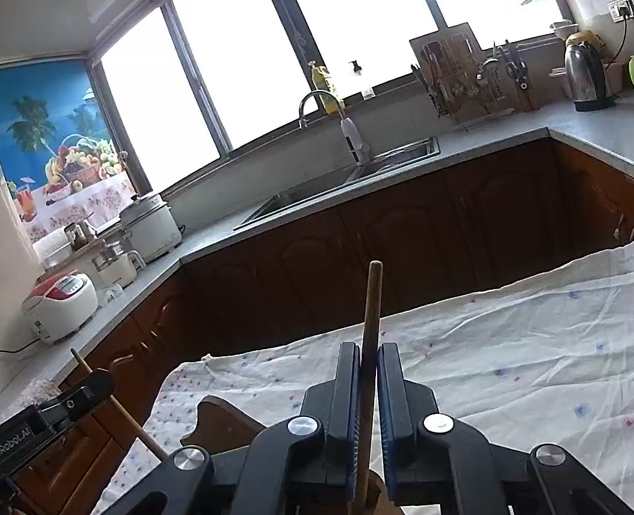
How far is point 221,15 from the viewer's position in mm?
1684

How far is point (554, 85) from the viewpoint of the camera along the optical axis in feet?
3.801

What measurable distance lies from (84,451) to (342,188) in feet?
3.917

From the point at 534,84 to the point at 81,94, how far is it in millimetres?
2510

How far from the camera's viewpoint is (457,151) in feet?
3.417

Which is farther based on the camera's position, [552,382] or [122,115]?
[122,115]

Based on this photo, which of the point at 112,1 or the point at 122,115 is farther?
the point at 122,115

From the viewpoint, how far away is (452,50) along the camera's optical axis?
1193 mm

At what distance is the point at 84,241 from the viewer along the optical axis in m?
1.583

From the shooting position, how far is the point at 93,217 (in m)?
1.823

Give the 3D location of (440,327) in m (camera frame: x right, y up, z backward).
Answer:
(0.144, -0.082, -0.410)

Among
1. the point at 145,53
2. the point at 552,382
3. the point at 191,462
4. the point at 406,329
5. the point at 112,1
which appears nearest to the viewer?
the point at 191,462

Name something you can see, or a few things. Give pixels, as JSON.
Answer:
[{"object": "wooden spatula", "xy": [373, 308]}]

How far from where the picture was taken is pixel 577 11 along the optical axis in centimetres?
112.4

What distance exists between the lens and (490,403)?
29.0cm

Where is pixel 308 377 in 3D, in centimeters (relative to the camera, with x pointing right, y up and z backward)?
(-1.3, -15.2, -45.1)

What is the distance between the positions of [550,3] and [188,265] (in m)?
2.064

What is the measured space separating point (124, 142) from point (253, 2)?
119.8cm
